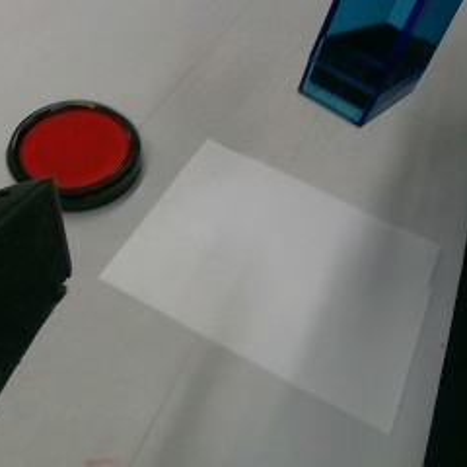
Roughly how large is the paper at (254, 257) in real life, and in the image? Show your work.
Physical span ≈ 14.8 cm
Edges: (156, 205), (416, 342)
Apparent span = √((416 − 156)² + (342 − 205)²) = 294 px
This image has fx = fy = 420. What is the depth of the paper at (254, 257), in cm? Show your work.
Distance from the camera = focal length × physical span ÷ apparent span = 420 × 14.8 ÷ 294 = 21.1 cm
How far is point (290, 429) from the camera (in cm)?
17.7
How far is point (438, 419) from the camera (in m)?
0.19
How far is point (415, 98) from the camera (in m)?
0.30
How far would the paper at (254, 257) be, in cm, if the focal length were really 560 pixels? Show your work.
Distance from the camera = focal length × physical span ÷ apparent span = 560 × 14.8 ÷ 294 = 28.2 cm
